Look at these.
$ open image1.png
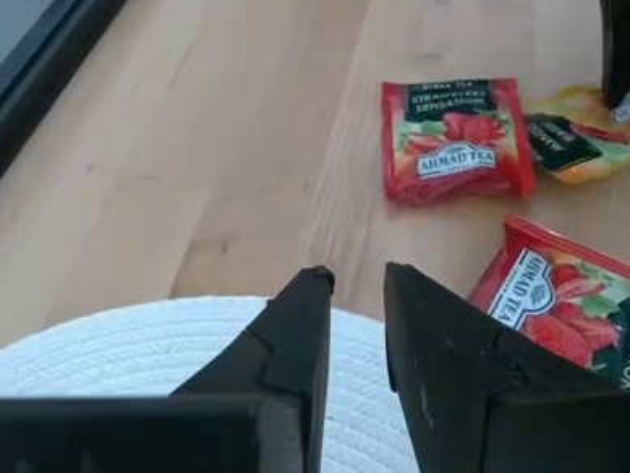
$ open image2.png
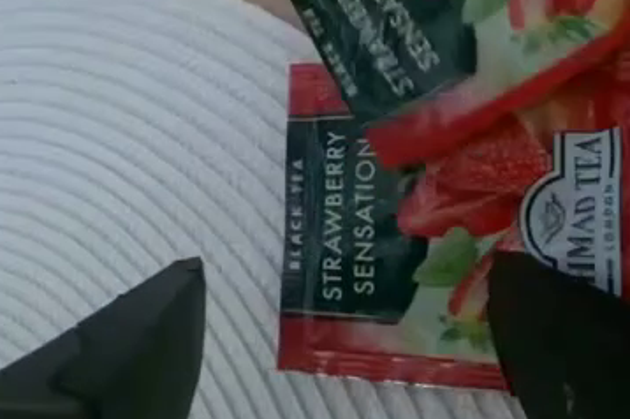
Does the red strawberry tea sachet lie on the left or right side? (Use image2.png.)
right

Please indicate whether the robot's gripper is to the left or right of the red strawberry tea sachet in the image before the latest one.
left

